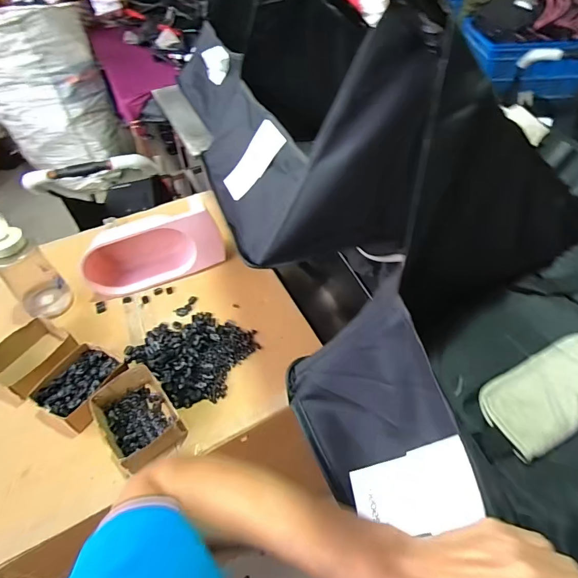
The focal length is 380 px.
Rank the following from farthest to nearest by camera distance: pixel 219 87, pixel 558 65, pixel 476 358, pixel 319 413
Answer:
1. pixel 558 65
2. pixel 219 87
3. pixel 476 358
4. pixel 319 413

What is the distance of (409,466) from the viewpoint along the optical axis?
433 millimetres

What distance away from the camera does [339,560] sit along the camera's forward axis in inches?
10.15

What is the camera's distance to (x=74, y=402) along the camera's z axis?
0.690 meters

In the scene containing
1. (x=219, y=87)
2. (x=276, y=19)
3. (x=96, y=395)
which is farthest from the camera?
(x=219, y=87)

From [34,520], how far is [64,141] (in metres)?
2.457

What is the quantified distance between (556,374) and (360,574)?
31.1cm

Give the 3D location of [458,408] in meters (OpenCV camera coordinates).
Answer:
(0.172, 0.120, 0.389)

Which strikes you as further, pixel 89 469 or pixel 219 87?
pixel 219 87

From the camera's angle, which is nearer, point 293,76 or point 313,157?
point 313,157

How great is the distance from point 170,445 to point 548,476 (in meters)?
0.518

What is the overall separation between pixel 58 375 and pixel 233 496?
54.0 cm

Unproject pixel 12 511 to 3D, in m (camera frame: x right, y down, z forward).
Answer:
(-0.410, 0.329, 0.621)

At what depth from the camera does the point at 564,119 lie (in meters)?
2.016

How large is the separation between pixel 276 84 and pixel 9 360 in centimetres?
71.8

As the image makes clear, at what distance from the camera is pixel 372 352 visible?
34.7 centimetres

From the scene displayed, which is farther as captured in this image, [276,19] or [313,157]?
[276,19]

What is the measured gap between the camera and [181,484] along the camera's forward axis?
33.5 centimetres

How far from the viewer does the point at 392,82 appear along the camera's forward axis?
1.262ft

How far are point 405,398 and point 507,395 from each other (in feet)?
0.461

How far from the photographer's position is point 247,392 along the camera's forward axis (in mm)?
702

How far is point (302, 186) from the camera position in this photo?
471mm

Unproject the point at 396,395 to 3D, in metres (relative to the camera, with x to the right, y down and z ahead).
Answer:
(0.094, 0.092, 0.340)
